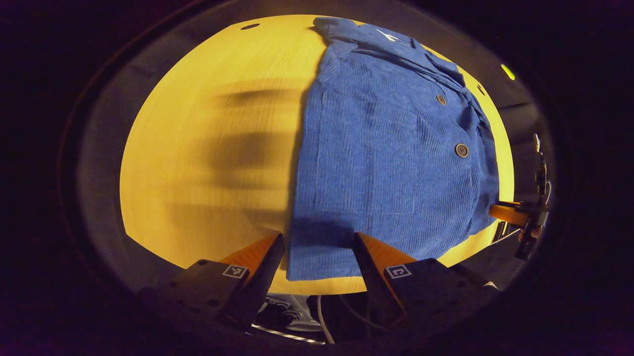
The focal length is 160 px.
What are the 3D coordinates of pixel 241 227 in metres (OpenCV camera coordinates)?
(-0.085, 0.058, 0.158)

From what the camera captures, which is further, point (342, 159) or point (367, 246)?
point (342, 159)

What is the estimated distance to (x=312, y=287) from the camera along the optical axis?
0.523 ft

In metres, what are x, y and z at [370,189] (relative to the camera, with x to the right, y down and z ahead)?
(0.056, 0.008, 0.159)

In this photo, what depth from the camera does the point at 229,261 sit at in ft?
0.289

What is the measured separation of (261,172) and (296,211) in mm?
60

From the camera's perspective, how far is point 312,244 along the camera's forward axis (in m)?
0.153

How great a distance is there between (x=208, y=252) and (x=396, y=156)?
0.275 meters

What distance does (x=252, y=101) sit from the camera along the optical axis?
166mm

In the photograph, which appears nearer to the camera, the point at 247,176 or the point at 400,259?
the point at 400,259

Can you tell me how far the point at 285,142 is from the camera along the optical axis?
16.4 cm

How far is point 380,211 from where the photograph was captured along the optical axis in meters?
0.158

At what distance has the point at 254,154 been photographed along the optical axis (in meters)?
0.163

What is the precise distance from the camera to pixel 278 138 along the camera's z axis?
16.4 centimetres

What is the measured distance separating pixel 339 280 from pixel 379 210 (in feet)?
0.366

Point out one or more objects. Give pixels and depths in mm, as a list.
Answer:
- shirt (391, 149): 167 mm

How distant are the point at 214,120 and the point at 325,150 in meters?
0.156
